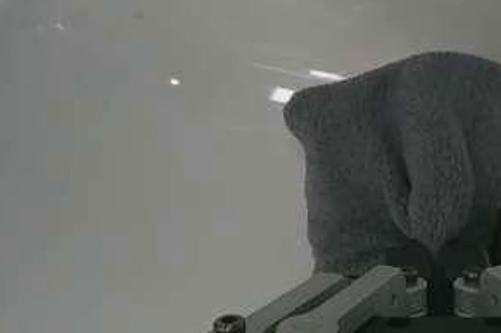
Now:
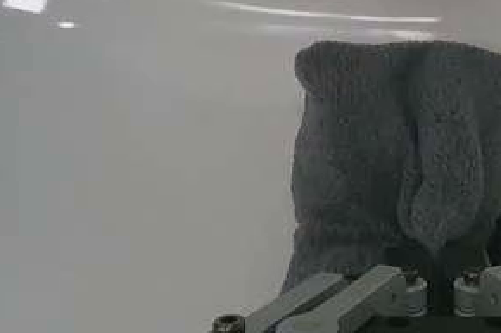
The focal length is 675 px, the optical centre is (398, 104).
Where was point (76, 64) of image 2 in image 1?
[295, 148]
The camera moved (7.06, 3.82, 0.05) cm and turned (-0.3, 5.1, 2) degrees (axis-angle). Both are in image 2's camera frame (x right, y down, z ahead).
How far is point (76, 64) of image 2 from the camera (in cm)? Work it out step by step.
Same point in image 1: (295, 148)
Lens distortion: small
With the camera's turn undone = (295, 148) rotated by (0.3, -5.1, -2) degrees = (234, 150)
Parallax in x = 234 - 76 = 158 px
Pixels from centre = 234 - 398 = -164 px
Depth = (focal length × move right - pixels from centre × move ahead) / parallax = (675 × 7.06 - (-164) × 0.05) / 158 = (4765.5 - (-8.2)) / 158 = 4773.7 / 158 = 30.2 cm
